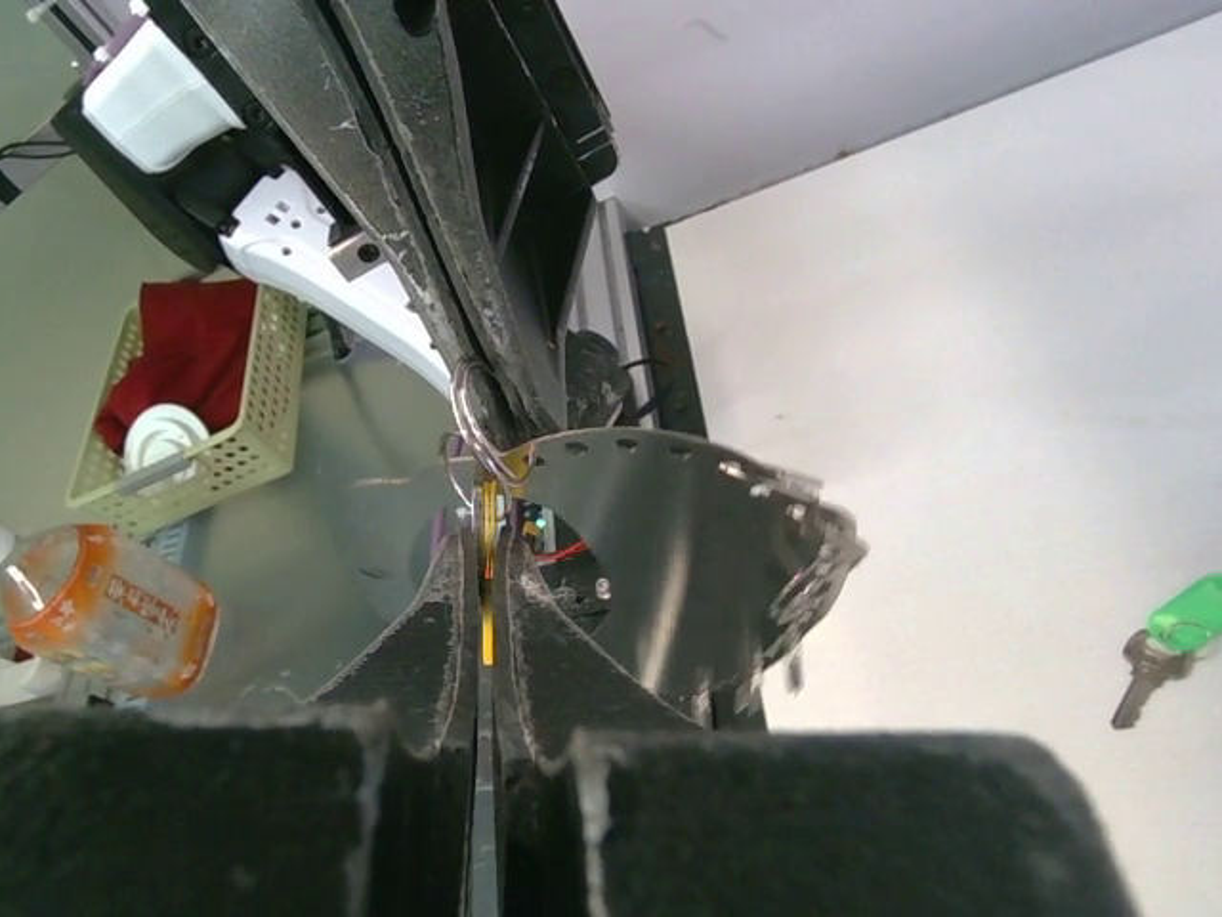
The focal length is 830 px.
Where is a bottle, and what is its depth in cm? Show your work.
Location: (92, 612)
Endpoints: (58, 663), (118, 532)
Size in the image = √((118 − 58)² + (663 − 532)²) = 144 px
Physical size ≈ 10.3 cm
Depth = focal length × physical size / size in the image = 830 × 10.3 / 144 = 59.4 cm
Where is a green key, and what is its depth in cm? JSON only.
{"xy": [1188, 619], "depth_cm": 39.0}
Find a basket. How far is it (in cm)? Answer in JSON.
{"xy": [203, 384], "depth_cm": 83.3}
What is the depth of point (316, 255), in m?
0.498
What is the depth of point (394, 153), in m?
0.151
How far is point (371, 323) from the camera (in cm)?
50.2
